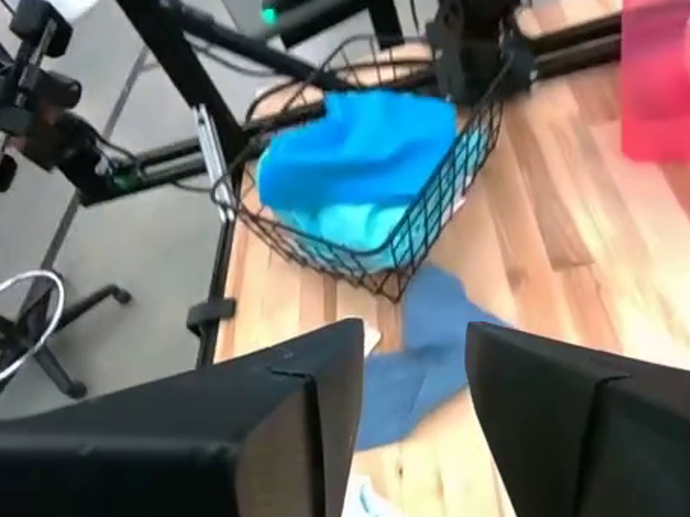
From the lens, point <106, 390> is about 66in away.
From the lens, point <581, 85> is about 24in away.
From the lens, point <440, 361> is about 17in away.
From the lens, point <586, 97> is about 23in away.
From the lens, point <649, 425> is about 2in away.
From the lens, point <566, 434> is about 3in away.
